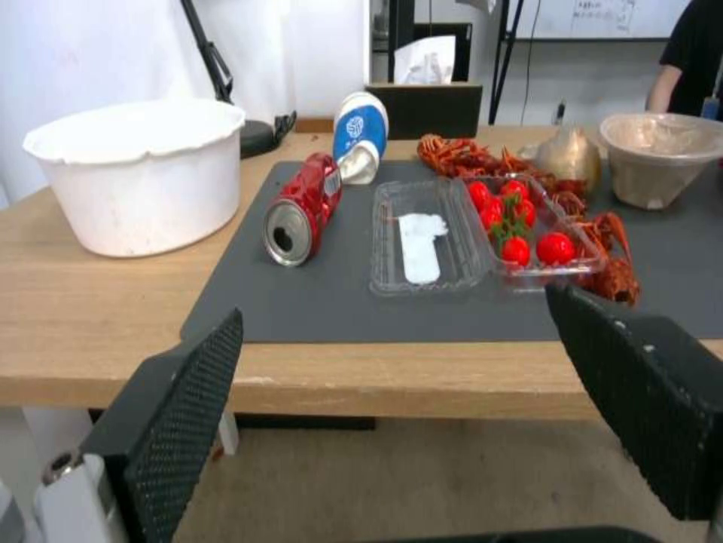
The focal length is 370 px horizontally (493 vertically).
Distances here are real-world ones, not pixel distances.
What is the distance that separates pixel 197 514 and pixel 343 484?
1.343 feet

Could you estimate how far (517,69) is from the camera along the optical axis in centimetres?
269.3

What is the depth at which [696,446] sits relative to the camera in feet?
0.227

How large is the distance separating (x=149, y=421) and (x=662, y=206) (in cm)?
58.9

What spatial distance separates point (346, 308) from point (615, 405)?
250 mm

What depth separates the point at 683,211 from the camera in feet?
1.570

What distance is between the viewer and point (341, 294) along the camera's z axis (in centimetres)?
34.5

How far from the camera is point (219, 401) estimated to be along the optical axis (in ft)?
0.331

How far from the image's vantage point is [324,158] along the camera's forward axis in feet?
1.485

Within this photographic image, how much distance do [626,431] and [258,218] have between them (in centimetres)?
43.8

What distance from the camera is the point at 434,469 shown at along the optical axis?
1113 mm

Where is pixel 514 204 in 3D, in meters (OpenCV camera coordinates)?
(0.173, -0.060, 0.411)

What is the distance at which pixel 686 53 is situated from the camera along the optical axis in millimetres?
1624

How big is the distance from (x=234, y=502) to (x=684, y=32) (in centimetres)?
230.1

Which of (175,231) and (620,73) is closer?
(175,231)

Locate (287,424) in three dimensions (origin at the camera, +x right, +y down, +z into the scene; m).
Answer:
(-0.240, 0.372, 1.224)

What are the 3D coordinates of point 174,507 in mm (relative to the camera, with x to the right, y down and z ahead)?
(-40, 38, 80)

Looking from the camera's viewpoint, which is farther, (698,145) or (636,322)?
(698,145)

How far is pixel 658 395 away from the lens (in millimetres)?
76

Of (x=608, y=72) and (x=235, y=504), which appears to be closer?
(x=235, y=504)

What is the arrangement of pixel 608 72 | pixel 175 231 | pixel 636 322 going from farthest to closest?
pixel 608 72, pixel 175 231, pixel 636 322

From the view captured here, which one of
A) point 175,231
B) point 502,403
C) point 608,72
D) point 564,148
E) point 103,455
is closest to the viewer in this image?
point 103,455

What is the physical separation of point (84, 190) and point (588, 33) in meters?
2.945
